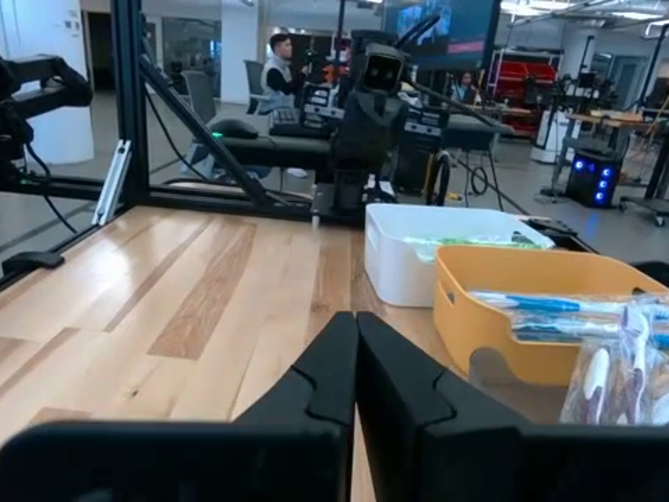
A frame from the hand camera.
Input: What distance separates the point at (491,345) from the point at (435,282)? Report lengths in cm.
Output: approximately 10.3 cm
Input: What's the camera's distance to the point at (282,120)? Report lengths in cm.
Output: approximately 124.4 cm
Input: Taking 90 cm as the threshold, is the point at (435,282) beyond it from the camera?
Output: no
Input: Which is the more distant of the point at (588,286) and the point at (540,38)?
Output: the point at (540,38)
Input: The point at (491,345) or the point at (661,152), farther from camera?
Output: the point at (661,152)
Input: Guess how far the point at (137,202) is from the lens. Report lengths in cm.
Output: approximately 75.2 cm
